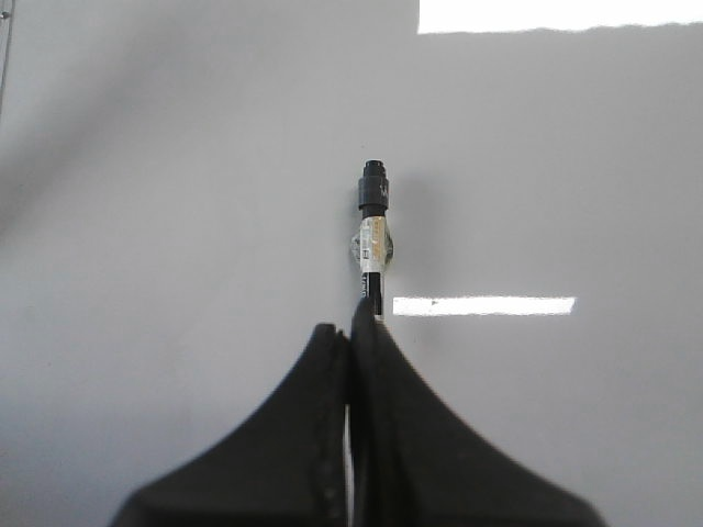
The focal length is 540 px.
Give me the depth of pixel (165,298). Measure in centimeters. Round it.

Depth: 38 cm.

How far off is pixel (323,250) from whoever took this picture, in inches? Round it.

15 in.

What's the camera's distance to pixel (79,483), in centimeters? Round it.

Depth: 35 cm.

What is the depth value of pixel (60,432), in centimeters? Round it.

Roughly 36 cm.

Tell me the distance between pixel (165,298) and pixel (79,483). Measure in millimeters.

Around 129 mm.

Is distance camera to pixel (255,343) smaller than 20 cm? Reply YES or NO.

NO

